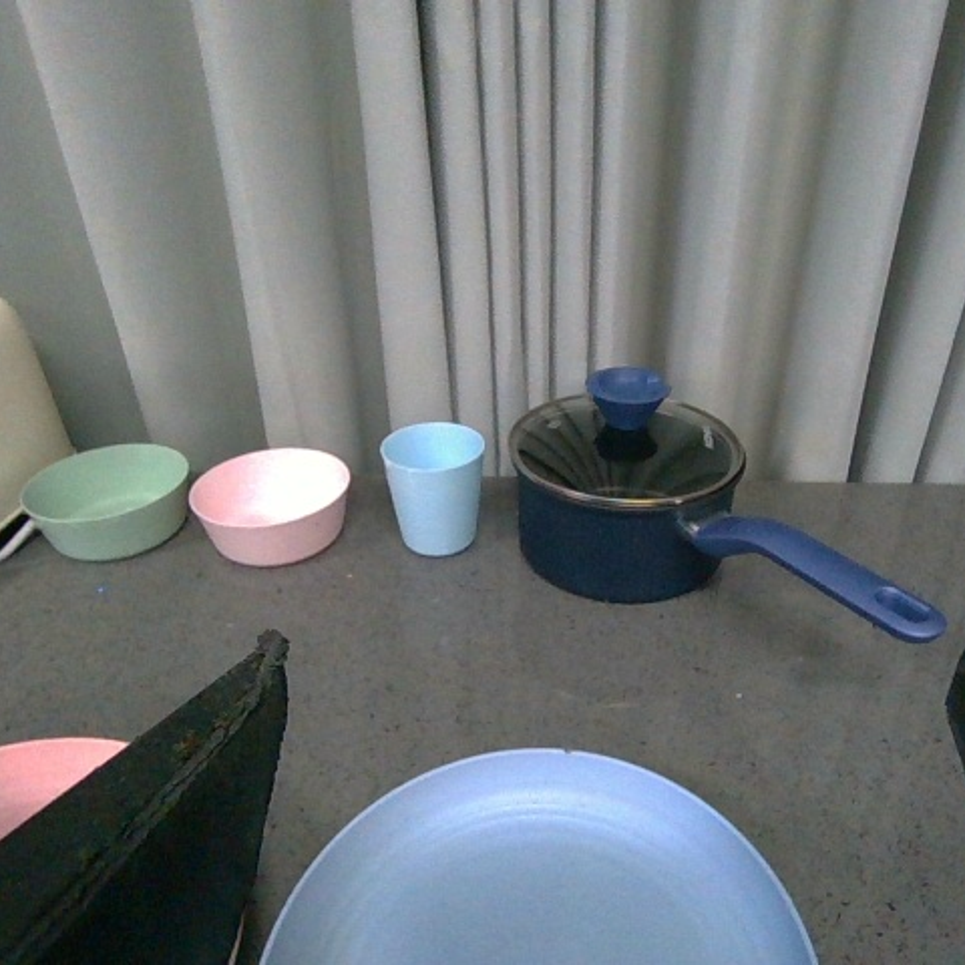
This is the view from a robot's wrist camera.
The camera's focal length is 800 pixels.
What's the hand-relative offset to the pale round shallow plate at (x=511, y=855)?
2.5 cm to the left, 26.9 cm down and 16.6 cm forward.
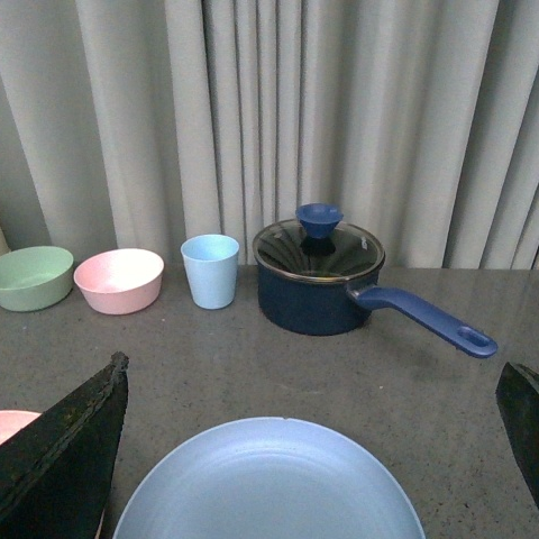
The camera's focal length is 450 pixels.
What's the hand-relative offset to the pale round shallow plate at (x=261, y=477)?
1.8 cm to the left, 26.9 cm down and 16.5 cm forward.
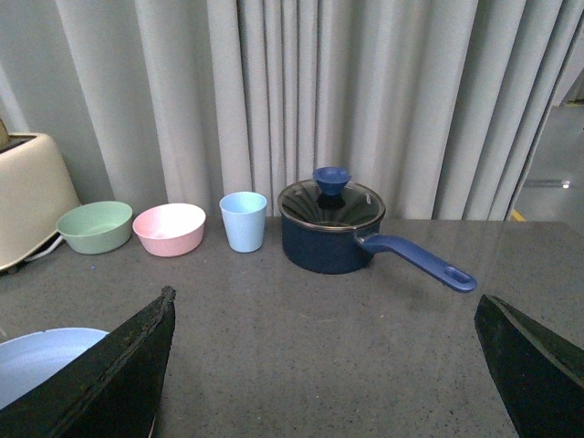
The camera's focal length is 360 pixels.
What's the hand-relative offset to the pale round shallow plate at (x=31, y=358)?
28.7 cm to the left, 24.7 cm down and 18.3 cm forward.
